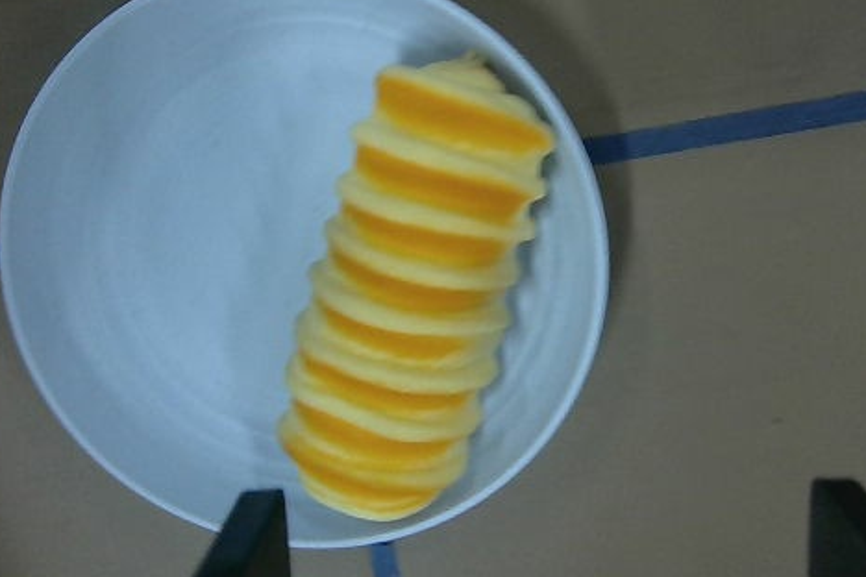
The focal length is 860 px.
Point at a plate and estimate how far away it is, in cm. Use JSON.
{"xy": [182, 154], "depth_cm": 29.8}
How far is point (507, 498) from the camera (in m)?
0.326
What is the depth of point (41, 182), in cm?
28.7
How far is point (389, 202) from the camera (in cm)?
25.6
